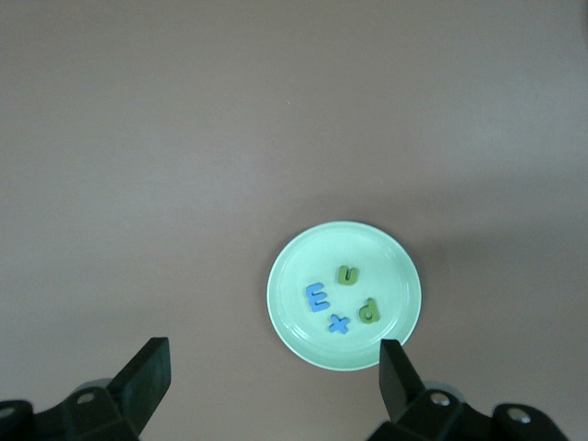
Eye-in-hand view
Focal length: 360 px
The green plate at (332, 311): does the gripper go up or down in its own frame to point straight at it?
down
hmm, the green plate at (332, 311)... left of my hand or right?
right
